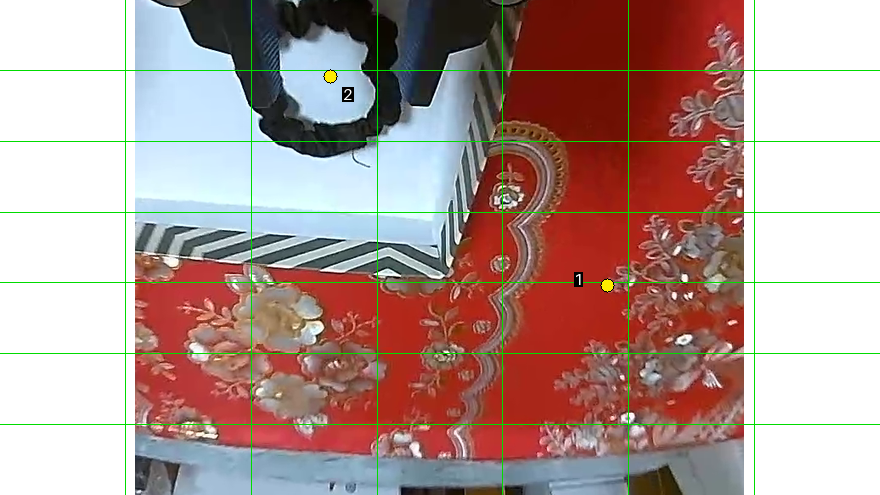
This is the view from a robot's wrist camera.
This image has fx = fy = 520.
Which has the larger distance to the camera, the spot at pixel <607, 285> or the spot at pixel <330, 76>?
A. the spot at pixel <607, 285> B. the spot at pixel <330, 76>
A
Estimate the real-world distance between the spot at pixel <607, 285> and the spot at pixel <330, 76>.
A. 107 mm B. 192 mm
B
